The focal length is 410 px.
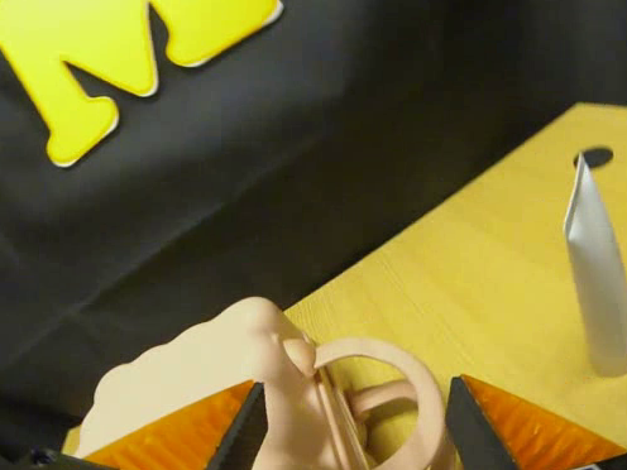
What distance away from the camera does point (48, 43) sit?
31.2 centimetres

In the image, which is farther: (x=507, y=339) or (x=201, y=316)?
(x=201, y=316)

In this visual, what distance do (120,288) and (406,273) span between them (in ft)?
1.053

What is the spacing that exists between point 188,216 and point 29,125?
0.222 m

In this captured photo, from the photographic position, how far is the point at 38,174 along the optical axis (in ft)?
1.185

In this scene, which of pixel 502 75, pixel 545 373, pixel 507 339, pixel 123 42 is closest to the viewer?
pixel 545 373

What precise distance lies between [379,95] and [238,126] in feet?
0.510

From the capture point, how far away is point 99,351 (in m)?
0.439

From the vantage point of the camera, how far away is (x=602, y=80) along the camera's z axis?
448 millimetres

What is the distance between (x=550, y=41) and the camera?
415 mm

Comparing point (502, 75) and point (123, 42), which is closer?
point (123, 42)

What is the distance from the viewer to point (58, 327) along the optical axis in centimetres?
41.9

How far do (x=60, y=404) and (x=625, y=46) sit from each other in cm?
107.7

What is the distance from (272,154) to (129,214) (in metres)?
0.169

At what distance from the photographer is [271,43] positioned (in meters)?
0.363

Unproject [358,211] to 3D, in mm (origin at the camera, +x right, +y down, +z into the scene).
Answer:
(50, -30, 446)

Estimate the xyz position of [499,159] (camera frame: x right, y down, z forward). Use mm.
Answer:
(237, -108, 463)

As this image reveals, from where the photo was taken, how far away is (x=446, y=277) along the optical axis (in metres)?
0.379

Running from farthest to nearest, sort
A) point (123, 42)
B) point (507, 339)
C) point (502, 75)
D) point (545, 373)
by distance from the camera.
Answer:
point (502, 75) → point (123, 42) → point (507, 339) → point (545, 373)

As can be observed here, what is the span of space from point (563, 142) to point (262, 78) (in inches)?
15.22

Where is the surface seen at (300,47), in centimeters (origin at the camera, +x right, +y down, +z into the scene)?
(-1.8, -21.7, 36.9)

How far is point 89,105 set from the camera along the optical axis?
1.144 ft

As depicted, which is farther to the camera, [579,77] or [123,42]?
[579,77]
